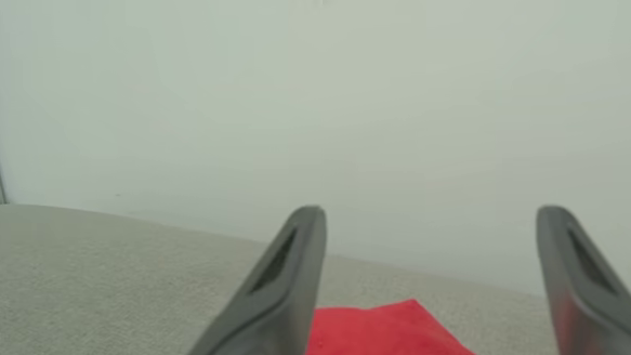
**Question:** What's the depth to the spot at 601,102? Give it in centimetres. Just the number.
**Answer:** 53.5

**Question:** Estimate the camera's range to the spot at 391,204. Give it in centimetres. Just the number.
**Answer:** 69.0

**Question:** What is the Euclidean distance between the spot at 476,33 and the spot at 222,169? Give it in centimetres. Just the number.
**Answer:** 41.5

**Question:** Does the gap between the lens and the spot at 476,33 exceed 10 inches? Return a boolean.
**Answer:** true

